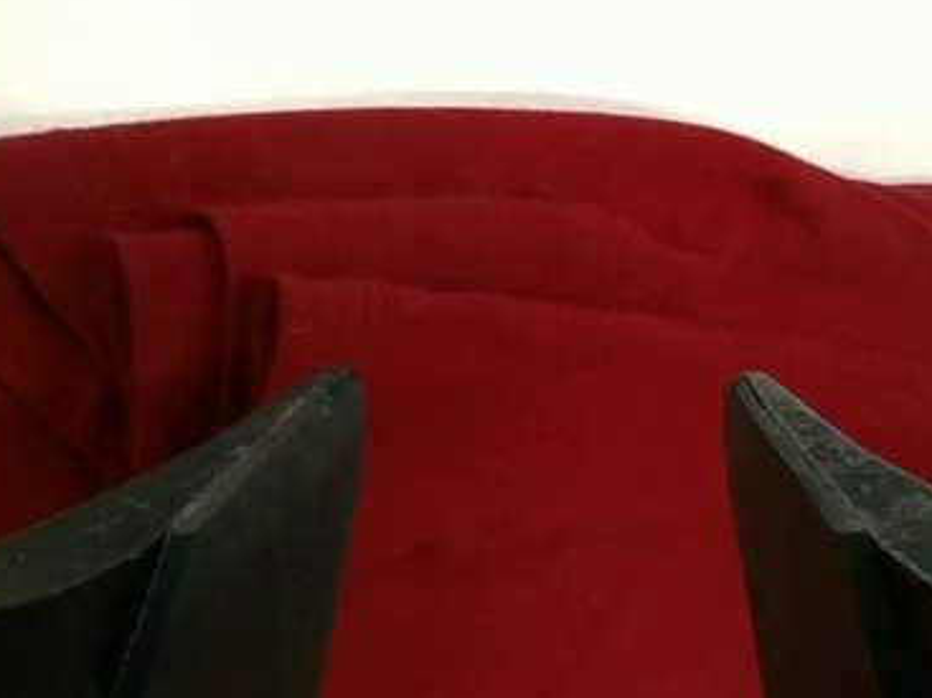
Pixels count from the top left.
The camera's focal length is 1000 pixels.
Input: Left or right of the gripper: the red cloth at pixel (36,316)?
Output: Confirmed: left.
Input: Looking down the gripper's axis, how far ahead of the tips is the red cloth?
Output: Looks like 1.2 centimeters.
